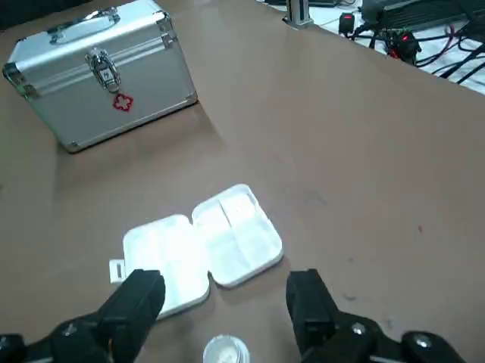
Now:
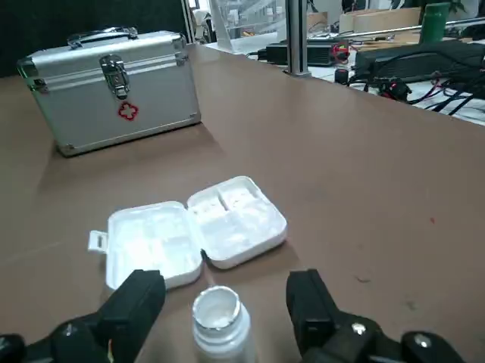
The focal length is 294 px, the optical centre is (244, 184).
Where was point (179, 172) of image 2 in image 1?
[181, 171]
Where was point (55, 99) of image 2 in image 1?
[48, 102]
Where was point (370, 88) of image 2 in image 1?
[377, 43]
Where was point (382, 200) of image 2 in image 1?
[376, 204]
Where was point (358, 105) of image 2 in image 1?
[362, 71]
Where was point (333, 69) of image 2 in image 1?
[337, 13]
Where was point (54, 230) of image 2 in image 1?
[76, 244]
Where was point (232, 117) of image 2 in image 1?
[229, 92]
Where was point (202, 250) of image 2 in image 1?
[209, 272]
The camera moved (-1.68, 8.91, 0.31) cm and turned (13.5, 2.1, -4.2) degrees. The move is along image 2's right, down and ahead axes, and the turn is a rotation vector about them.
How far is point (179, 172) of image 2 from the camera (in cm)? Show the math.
In image 1: (181, 171)
Lens distortion: small
With the camera's turn undone = (181, 171) rotated by (-13.5, -2.1, 4.2) degrees = (167, 236)
Parallax in y = 236 − 172 = 64 px
Pixels from centre = 236 − 184 = 52 px
Depth = (focal length × move down − pixels from centre × move ahead) ÷ parallax = (294 × 8.91 − 52 × 0.31) ÷ 64 = (2619.54 − 16.12) ÷ 64 = 2603.42 ÷ 64 = 40.7 cm
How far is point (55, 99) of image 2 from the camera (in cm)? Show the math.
In image 1: (48, 102)
Lens distortion: small
With the camera's turn undone = (48, 102) rotated by (-13.5, -2.1, 4.2) degrees = (45, 158)
Parallax in y = 158 − 99 = 59 px
Pixels from centre = 158 − 184 = -26 px
Depth = (focal length × move down − pixels from centre × move ahead) ÷ parallax = (294 × 8.91 − (-26) × 0.31) ÷ 59 = (2619.54 − (-8.06)) ÷ 59 = 2627.6 ÷ 59 = 44.5 cm
